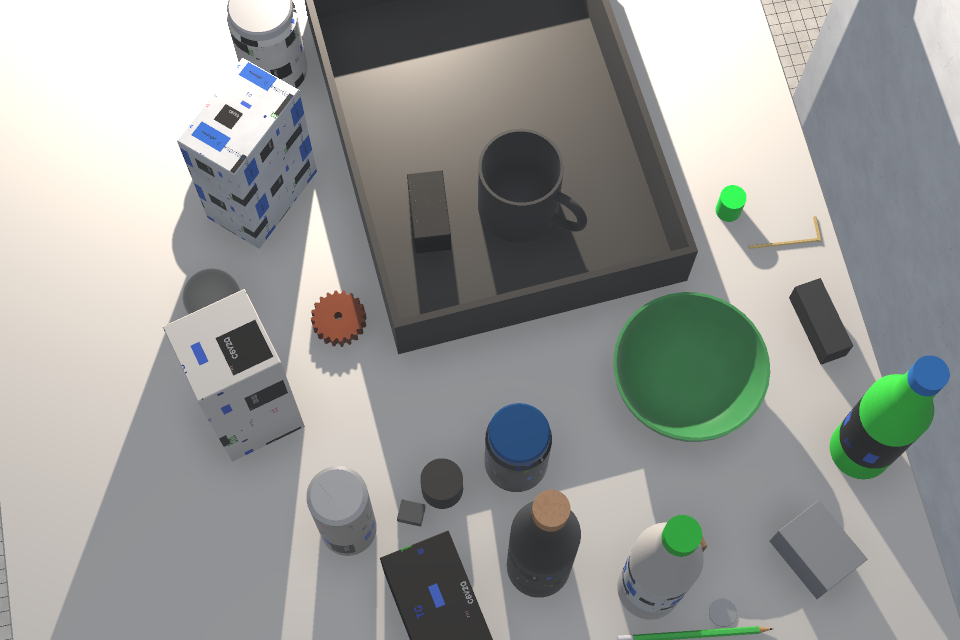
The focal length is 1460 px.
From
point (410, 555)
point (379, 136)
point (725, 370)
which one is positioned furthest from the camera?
point (379, 136)

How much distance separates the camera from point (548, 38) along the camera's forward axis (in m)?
1.565

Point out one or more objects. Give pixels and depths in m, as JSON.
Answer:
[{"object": "box", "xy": [235, 374], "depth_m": 1.229}, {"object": "bottle", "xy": [888, 419], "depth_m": 1.258}]

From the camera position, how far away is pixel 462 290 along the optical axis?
1.461 m

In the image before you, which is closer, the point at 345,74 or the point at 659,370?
the point at 659,370

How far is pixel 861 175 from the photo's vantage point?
2.322 m

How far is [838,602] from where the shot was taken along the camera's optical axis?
1.357 meters

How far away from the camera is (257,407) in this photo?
4.272 ft

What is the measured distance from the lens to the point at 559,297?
1414 mm

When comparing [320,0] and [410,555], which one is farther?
[320,0]

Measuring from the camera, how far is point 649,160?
57.89 inches

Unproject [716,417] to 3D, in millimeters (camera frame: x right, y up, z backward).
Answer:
(228, -94, -1407)

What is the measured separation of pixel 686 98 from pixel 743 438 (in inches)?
14.75

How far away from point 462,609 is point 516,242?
0.393m

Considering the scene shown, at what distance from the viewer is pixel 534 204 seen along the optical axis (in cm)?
140.0

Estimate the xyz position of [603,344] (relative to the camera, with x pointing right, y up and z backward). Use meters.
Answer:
(0.122, -0.024, -1.445)

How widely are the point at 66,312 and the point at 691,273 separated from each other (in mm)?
627

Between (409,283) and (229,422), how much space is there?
25.7cm
